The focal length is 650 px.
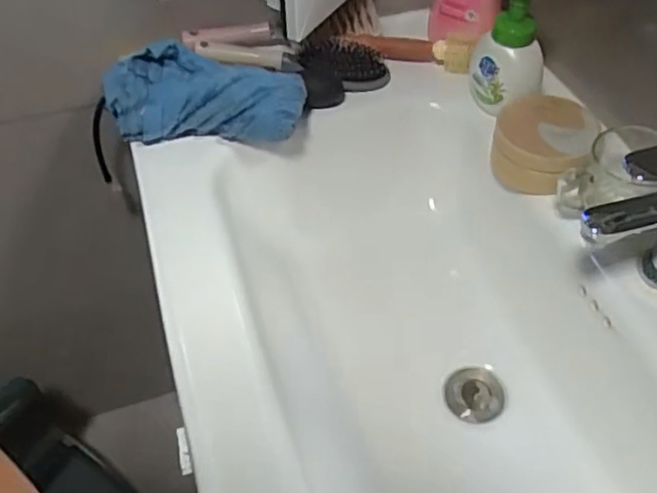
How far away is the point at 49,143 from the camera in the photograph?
2.896ft

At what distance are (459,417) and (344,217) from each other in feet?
0.819

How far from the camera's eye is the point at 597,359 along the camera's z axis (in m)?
0.607

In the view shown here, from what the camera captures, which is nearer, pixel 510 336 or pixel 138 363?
pixel 510 336

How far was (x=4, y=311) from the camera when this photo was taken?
3.639 feet

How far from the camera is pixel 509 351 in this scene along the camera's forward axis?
2.171 ft

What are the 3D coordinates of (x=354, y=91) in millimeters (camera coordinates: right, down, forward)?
(31, -183, 761)

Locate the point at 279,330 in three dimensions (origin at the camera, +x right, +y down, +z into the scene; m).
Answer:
(-0.050, 0.087, 0.685)

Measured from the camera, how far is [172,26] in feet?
2.545

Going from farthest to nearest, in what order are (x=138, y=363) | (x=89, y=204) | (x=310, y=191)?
(x=138, y=363), (x=89, y=204), (x=310, y=191)

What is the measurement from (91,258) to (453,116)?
62.2 cm

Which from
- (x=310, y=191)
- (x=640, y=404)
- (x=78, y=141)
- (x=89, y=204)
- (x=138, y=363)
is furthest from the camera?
(x=138, y=363)

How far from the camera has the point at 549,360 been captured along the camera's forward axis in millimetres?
637

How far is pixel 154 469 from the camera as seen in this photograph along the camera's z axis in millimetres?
1293

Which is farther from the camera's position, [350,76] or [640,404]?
[350,76]

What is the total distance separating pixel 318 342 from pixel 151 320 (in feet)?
1.755

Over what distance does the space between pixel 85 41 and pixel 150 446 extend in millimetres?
837

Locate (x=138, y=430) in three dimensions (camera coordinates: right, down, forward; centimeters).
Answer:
(-37.6, 36.5, 132.9)

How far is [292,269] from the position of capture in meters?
0.717

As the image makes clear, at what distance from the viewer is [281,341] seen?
0.676m

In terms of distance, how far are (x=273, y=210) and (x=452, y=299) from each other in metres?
0.221

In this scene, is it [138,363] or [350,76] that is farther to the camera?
[138,363]

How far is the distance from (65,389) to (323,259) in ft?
2.569
